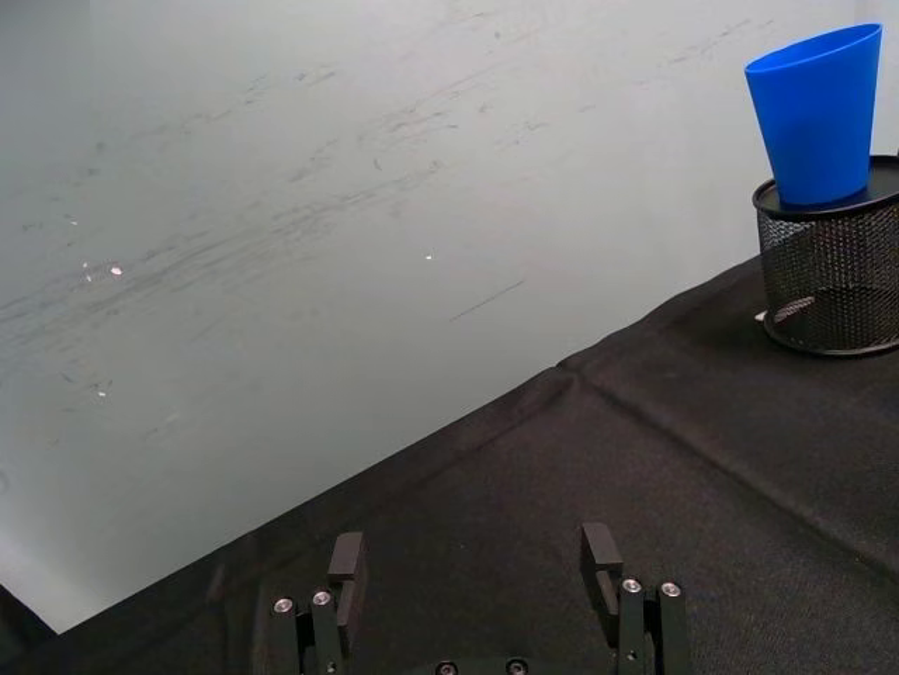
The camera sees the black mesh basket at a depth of 0.323 meters.
